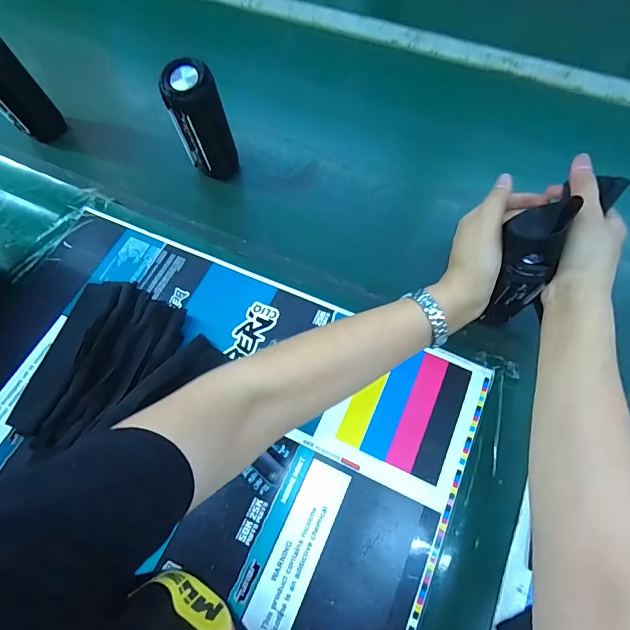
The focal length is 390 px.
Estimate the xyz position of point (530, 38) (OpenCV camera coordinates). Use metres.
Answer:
(0.492, -0.632, 0.897)

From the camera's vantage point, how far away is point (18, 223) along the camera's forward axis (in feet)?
1.695

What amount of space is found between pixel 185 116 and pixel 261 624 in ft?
1.716

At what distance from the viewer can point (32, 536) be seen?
15.1 centimetres

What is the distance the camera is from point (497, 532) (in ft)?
1.178

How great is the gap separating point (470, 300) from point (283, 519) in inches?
10.47

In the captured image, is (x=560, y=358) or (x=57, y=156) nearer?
(x=560, y=358)

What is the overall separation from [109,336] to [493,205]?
39.4 cm

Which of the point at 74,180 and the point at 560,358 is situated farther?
the point at 74,180

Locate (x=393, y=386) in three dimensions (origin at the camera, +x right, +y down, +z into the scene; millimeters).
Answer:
(84, 76, 418)

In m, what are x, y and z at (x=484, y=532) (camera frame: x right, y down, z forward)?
(0.155, 0.199, 0.359)

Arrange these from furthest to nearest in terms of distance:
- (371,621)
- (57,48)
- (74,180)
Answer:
(57,48) > (74,180) > (371,621)

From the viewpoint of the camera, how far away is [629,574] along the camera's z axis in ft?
0.766

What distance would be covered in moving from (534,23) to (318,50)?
1.931 ft

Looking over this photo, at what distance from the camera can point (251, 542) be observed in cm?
36.4

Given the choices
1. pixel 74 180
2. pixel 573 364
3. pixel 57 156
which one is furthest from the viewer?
pixel 57 156

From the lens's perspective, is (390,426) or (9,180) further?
(9,180)

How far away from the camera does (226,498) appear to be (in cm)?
37.9

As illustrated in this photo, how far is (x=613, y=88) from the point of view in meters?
0.587

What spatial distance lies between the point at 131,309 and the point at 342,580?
335 mm

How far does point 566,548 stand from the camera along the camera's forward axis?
25.9 centimetres

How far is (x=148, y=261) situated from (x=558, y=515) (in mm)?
484

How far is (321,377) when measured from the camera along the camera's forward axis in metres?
0.318
